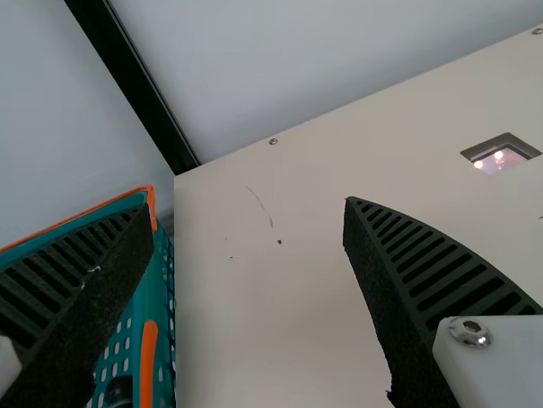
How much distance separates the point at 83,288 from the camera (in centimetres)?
8.7

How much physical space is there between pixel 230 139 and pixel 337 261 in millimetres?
317

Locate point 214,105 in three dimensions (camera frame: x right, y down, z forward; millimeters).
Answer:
(-88, -154, 547)

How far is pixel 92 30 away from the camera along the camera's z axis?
41.5 cm

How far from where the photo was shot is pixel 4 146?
0.513 m

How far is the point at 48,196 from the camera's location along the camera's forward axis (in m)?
0.579

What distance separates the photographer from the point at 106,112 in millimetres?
516

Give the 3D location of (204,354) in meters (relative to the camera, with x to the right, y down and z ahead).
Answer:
(-0.063, 0.141, 0.327)

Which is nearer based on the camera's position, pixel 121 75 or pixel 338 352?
pixel 338 352

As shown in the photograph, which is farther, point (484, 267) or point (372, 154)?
point (372, 154)

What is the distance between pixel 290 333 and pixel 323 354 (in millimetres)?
36

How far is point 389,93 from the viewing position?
1.731ft

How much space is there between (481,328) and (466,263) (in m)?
0.025

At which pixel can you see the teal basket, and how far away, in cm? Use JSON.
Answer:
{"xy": [141, 302], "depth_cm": 29.9}

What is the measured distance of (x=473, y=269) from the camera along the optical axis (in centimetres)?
8.6

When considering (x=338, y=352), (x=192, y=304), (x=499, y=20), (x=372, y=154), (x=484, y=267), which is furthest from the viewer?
(x=499, y=20)

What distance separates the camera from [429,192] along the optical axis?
37.8cm
